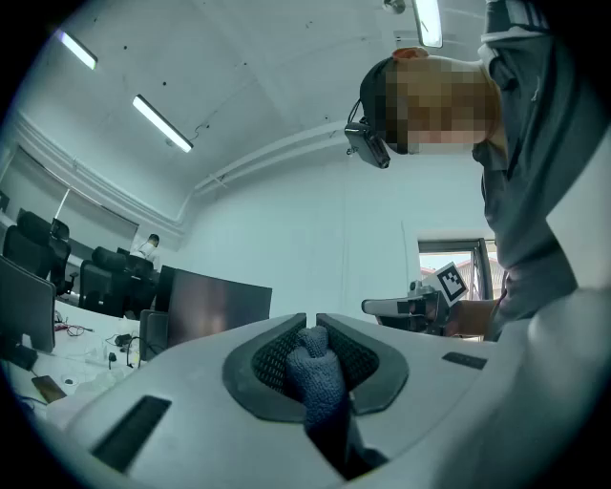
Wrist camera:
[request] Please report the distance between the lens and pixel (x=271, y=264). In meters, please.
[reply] 1.48 meters
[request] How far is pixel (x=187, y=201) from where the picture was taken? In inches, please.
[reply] 91 inches
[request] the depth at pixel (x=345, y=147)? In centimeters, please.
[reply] 171 centimeters
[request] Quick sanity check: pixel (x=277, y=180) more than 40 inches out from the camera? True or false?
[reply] true
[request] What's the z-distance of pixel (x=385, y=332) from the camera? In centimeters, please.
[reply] 7 centimeters
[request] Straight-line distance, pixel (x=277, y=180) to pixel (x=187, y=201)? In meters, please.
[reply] 1.97 meters
